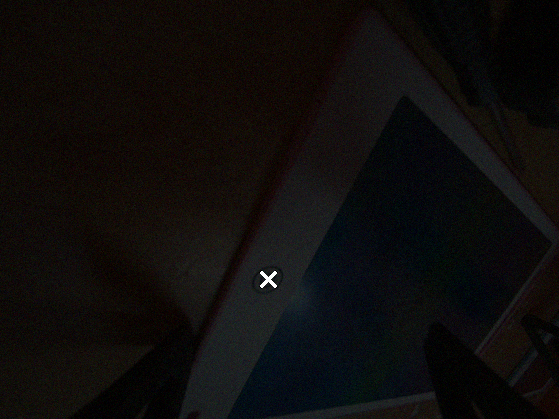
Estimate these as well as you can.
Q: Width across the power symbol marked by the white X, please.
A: About 0.5 inches
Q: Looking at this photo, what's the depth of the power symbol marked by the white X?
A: About 3.7 inches
